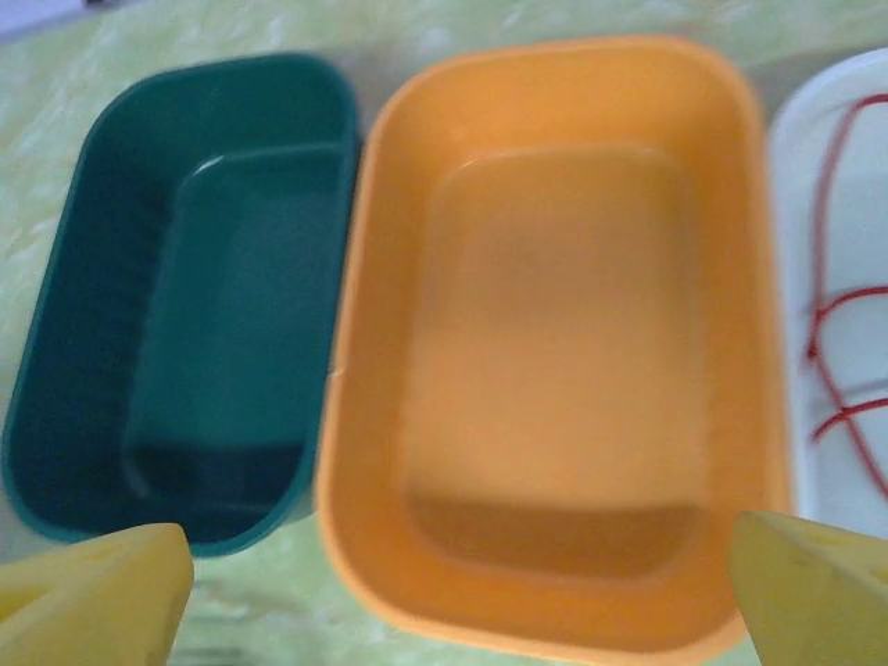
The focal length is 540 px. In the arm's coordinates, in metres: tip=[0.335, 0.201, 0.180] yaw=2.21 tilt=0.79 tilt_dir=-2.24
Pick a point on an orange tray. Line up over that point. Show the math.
Orange tray: pixel (557, 426)
Spot straight below the gripper: (549, 524)
Gap right in the image: about 0.006 m
Gap up in the image: about 0.043 m
Image right, in the arm's axes = (cos(yaw), sin(yaw)) = (cos(2.21), sin(2.21)) = (-0.597, 0.803)
Image up, in the arm's axes = (-sin(yaw), cos(yaw)) = (-0.803, -0.597)
Move = gap right * image right + gap up * image up = 0.006 * (-0.597, 0.803) + 0.043 * (-0.803, -0.597) = (-0.038, -0.021) m
Target = tip + move = (0.335, 0.201) + (-0.038, -0.021) = (0.297, 0.180) m
Length of the move = sqrt((-0.038)^2 + (-0.021)^2) = 0.043 m
Lined up before moving (within 0.02 m)? 0.043 >= 0.02, so no
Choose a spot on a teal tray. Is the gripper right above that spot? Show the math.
Teal tray: pixel (168, 398)
Spot straight below the gripper: (549, 524)
Gap right in the image: about -0.210 m
Gap up in the image: about 0.070 m
Image right, in the arm's axes = (cos(yaw), sin(yaw)) = (cos(2.21), sin(2.21)) = (-0.597, 0.803)
Image up, in the arm's axes = (-sin(yaw), cos(yaw)) = (-0.803, -0.597)
Move = gap right * image right + gap up * image up = -0.210 * (-0.597, 0.803) + 0.070 * (-0.803, -0.597) = (0.069, -0.210) m
Target = tip + move = (0.335, 0.201) + (0.069, -0.210) = (0.404, -0.009) m
Length of the move = sqrt(0.069^2 + (-0.210)^2) = 0.221 m
Lined up (within 0.02 m)? 0.221 >= 0.02, so no
